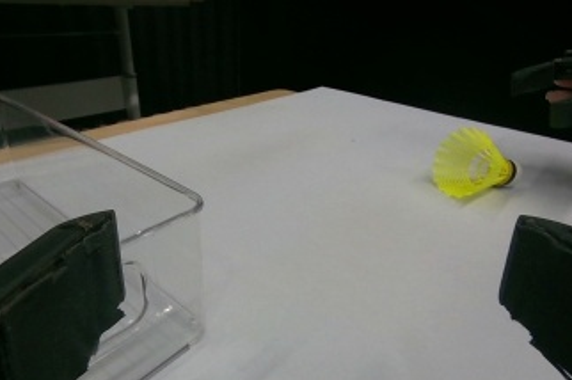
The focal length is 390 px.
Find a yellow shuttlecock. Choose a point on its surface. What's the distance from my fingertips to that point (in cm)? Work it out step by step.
Where the fingertips would meet: pixel (308, 238), depth: about 11.4 cm
Yellow shuttlecock: pixel (473, 169), depth: about 35.7 cm
Forward = object depth - fingertip depth = 35.7 - 11.4 = 24.3 cm
Right of the fingertips: about 17.4 cm
Down from the fingertips: about -4.8 cm
Straight-line distance = sqrt(forward^2 + right^2 + down^2) = sqrt(24.3^2 + 17.4^2 + (-4.8)^2) = 30.3 cm
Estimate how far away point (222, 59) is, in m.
1.64
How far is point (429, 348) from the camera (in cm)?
20.5
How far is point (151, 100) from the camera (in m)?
1.61
